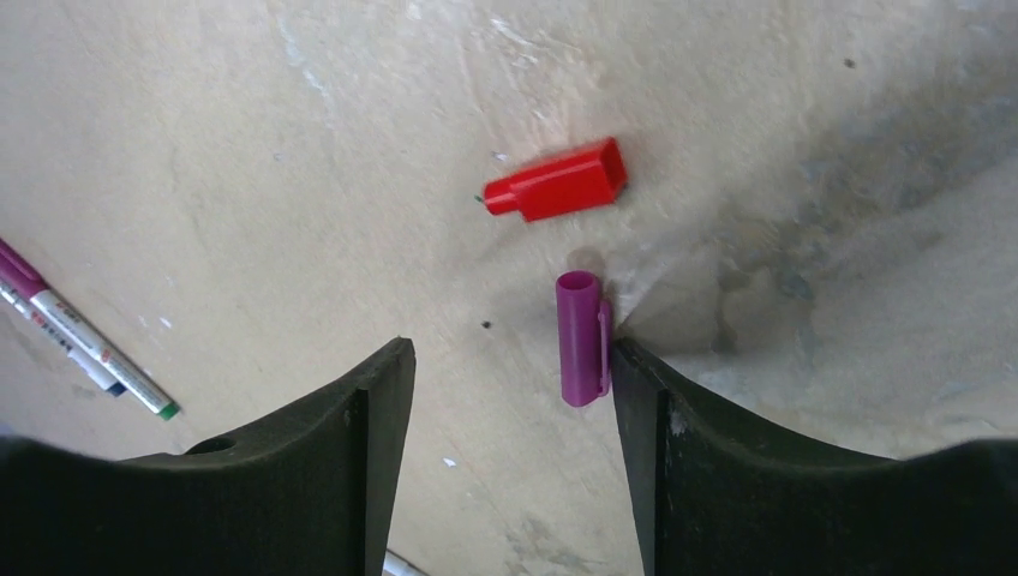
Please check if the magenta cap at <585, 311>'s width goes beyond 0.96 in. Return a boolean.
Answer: False
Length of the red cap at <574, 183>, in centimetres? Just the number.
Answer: 3.4
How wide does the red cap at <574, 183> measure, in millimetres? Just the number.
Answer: 12
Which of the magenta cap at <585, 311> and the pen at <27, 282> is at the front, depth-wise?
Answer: magenta cap
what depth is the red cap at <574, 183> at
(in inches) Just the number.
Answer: 4.5
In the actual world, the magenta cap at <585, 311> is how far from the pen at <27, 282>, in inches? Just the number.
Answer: 13.1
